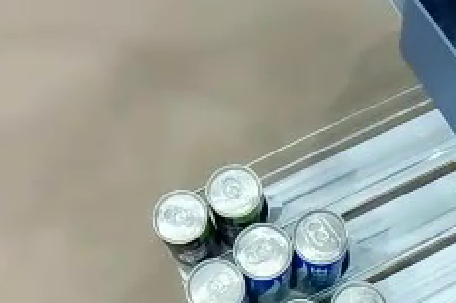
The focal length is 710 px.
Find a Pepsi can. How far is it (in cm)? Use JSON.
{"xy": [261, 253], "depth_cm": 61.1}
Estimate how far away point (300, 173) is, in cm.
77.9
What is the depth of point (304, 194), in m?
0.77
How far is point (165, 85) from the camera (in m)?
0.81
